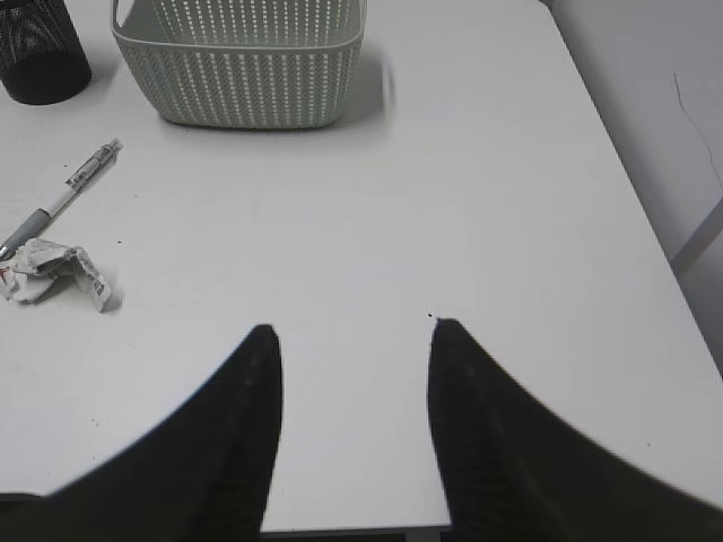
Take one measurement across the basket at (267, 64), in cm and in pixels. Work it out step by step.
Physical span ≈ 18.2 cm
Edge pixels: (128, 64), (356, 64)
Apparent span = 356 - 128 = 228 px
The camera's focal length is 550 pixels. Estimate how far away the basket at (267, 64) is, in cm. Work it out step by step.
Depth = focal length * physical span / apparent span = 550 * 18.2 / 228 = 43.9 cm
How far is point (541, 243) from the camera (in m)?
0.426
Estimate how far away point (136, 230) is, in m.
0.423
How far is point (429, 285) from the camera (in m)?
0.399
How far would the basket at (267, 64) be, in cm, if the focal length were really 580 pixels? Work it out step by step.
Depth = focal length * physical span / apparent span = 580 * 18.2 / 228 = 46.3 cm
